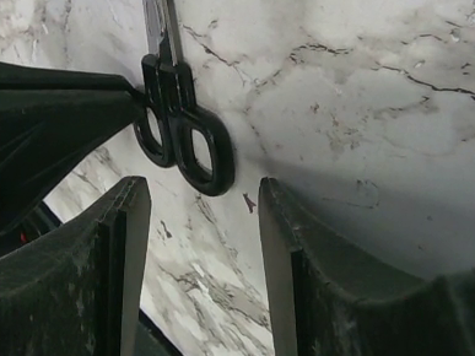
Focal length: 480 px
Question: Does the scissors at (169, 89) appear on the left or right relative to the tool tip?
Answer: left

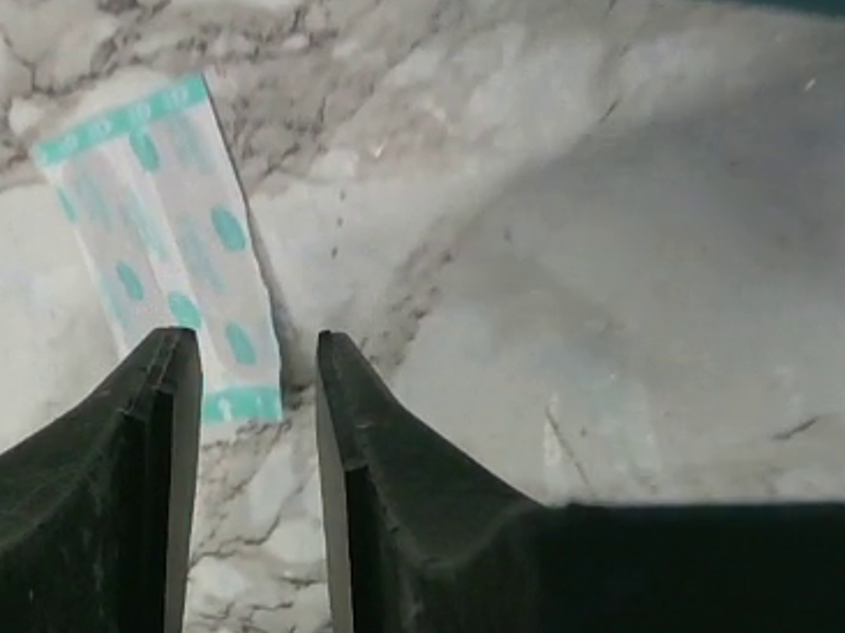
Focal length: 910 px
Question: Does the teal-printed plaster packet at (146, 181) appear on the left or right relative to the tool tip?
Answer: left

